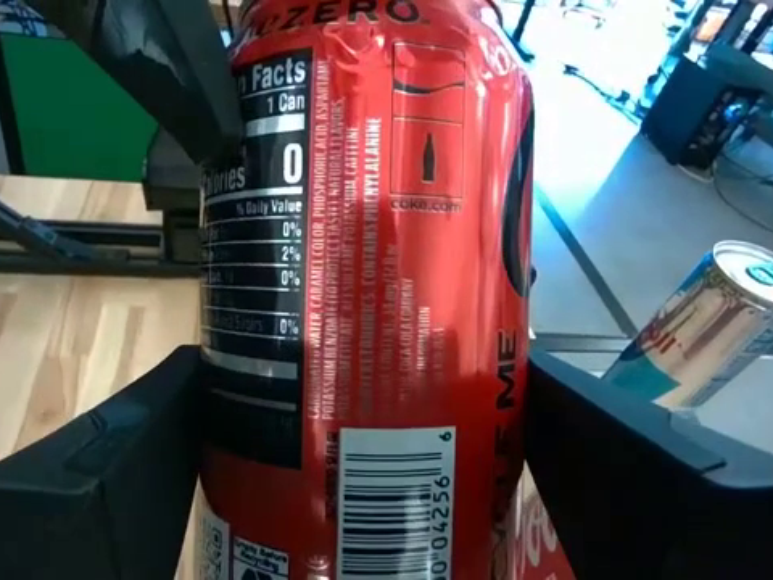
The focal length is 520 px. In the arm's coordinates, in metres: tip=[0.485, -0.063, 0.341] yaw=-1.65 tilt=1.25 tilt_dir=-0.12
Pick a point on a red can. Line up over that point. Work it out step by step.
Red can: at (367, 215)
Going straight down, the gripper lands at: (374, 374)
Offset right in the image ≈ -0.010 m
Offset up in the image ≈ -0.006 m, ignoring height (the point only appears above the landing spot because of the viewpoint)
Image right, in the arm's axes = (cos(yaw), sin(yaw)) = (cos(-1.65), sin(-1.65)) = (-0.079, -0.997)
Image up, in the arm's axes = (-sin(yaw), cos(yaw)) = (0.997, -0.079)
Move = offset right × image right + offset up × image up = -0.010 × (-0.079, -0.997) + (-0.006) × (0.997, -0.079) = (-0.005, 0.010) m
New position = tip + move = (0.485, -0.063) + (-0.005, 0.010) = (0.480, -0.053) m
Distance to move = √((-0.005)² + 0.010²) = 0.011 m
Lined up before moving (within 0.02 m)? 0.011 < 0.02, so yes
